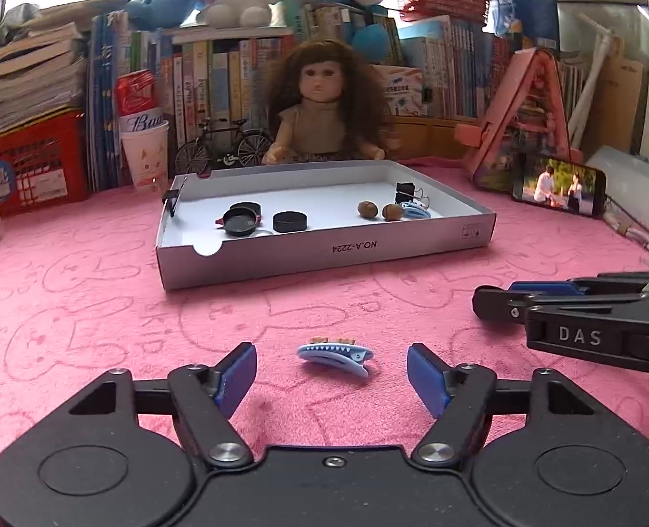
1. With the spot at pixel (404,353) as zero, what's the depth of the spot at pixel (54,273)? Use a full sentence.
The difference in camera distance, the spot at pixel (54,273) minus the spot at pixel (404,353), is 6.5 centimetres.
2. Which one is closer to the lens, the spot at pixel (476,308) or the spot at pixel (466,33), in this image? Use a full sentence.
In the comparison between the spot at pixel (476,308) and the spot at pixel (466,33), the closer to the camera is the spot at pixel (476,308).
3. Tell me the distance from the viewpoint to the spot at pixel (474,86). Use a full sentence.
Along the camera's viewing axis, the spot at pixel (474,86) is 67.2 centimetres out.
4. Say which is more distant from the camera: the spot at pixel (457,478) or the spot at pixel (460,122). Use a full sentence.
Comparing the spot at pixel (460,122) and the spot at pixel (457,478), the more distant object is the spot at pixel (460,122).
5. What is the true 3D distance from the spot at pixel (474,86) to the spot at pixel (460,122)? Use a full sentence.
The vector from the spot at pixel (474,86) to the spot at pixel (460,122) has a length of 10.7 centimetres.
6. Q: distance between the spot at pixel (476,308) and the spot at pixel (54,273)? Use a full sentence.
The spot at pixel (476,308) and the spot at pixel (54,273) sit about 35.4 centimetres from each other.
